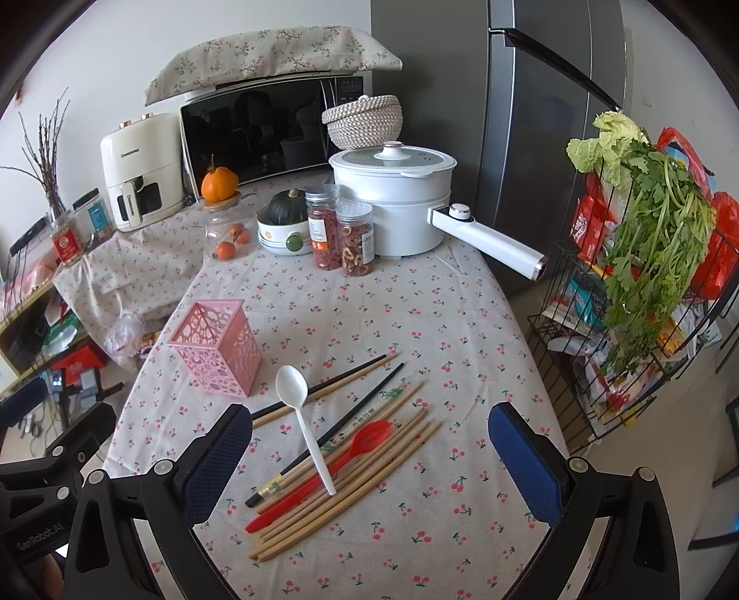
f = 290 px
- foreground pick, the surface at <550, 379> vs the surface at <318, 457>: The surface at <318, 457>
- the surface at <324, 93> camera distance: 48.9 cm
- the surface at <556, 431> minus the surface at <515, 513> depth: 6.3 cm
